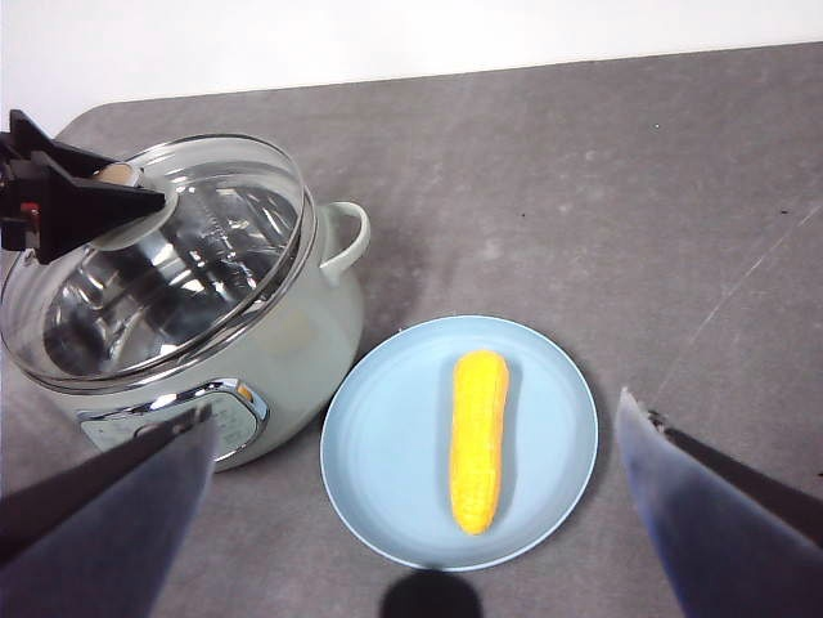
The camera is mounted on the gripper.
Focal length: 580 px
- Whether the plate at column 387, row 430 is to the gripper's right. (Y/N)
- N.
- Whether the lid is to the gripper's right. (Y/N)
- N.
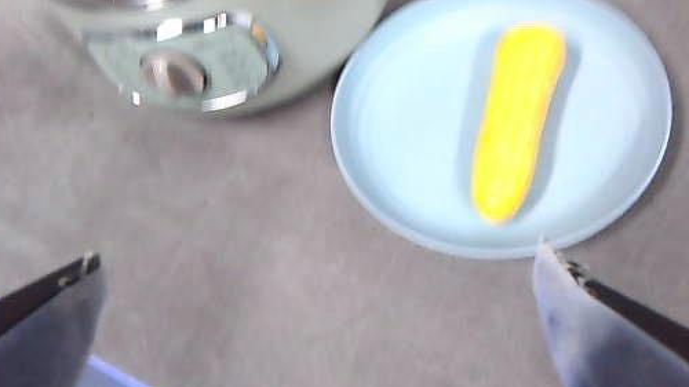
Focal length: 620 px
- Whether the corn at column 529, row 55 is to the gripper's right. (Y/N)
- Y.
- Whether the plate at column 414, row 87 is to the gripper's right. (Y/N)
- Y.
